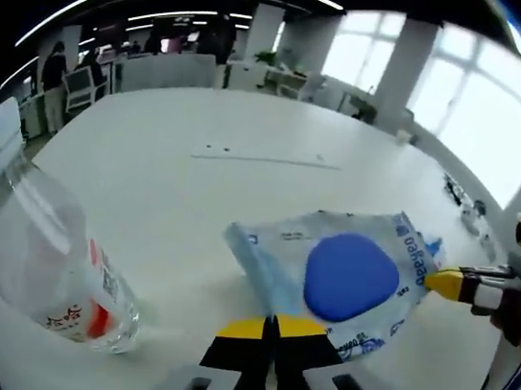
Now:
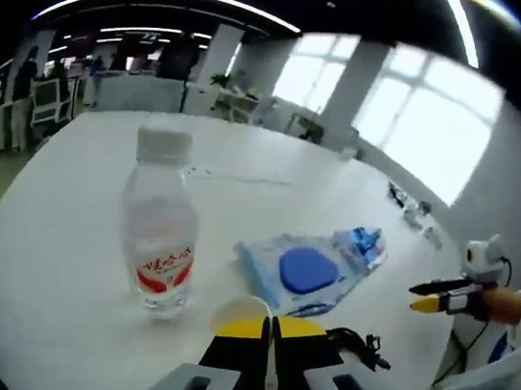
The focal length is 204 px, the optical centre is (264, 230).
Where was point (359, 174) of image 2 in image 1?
[414, 161]
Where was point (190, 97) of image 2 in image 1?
[233, 74]
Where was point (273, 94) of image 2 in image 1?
[323, 72]
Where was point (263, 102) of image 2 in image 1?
[312, 79]
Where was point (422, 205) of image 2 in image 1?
[477, 205]
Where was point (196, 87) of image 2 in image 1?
[239, 65]
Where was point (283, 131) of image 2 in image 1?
[335, 110]
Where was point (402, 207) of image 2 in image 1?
[459, 205]
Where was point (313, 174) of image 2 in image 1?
[364, 157]
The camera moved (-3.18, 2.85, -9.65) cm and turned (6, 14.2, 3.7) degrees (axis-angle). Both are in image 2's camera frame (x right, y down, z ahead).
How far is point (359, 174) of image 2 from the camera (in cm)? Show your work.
Match in image 1: (414, 161)
Lens distortion: too large to triangulate
Estimated depth ≈ 104.5 cm
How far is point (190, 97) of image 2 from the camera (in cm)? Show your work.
Match in image 1: (233, 74)
Lens distortion: too large to triangulate
Estimated depth ≈ 225.9 cm
